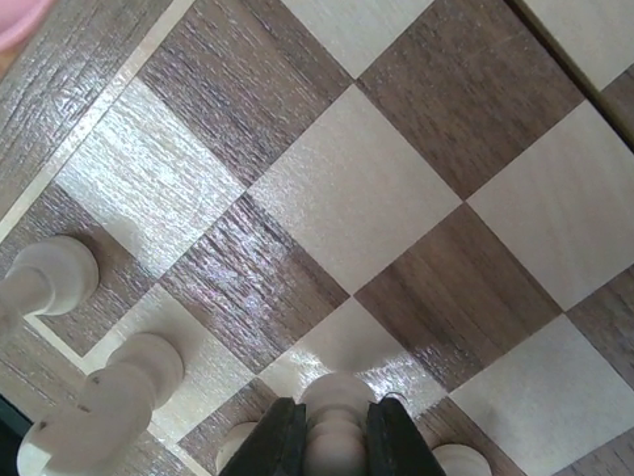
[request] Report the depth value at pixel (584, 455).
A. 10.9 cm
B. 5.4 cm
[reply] A.
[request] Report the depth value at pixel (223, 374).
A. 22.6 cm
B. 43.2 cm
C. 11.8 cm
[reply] C.
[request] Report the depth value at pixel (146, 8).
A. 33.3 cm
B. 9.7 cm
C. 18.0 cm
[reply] B.
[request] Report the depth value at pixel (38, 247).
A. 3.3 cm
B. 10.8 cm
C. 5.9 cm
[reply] B.
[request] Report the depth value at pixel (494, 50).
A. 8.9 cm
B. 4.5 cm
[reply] A.
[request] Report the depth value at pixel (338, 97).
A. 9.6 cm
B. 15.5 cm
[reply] A.
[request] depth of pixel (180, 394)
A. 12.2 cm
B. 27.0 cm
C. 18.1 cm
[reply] A.
